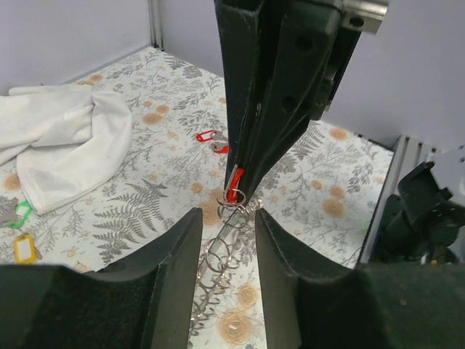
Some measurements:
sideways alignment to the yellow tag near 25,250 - Left 28 cm.
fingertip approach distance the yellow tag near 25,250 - 9 cm.
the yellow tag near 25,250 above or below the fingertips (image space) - Below.
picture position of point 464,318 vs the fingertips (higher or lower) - Lower.
